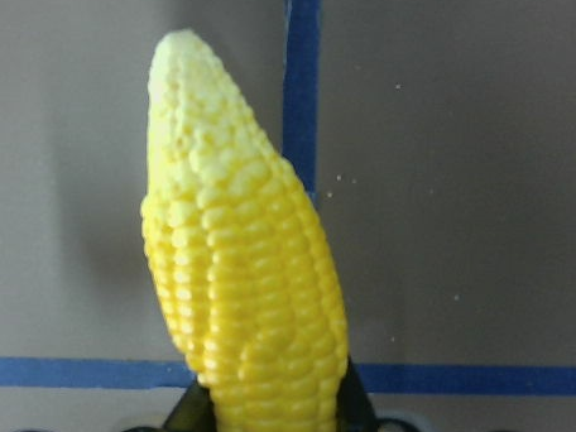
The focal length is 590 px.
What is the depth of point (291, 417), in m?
0.127
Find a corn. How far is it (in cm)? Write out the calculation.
Pixel: (235, 241)
Edges: (155, 282), (322, 233)
Size in the image = √((322 - 155)² + (282 - 233)²) = 174 px
Real size ≈ 4.1 cm
Distance from the camera = focal length · real size / size in the image = 590 · 4.1 / 174 = 13.9 cm
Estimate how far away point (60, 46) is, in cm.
17.5
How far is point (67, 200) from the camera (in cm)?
18.3
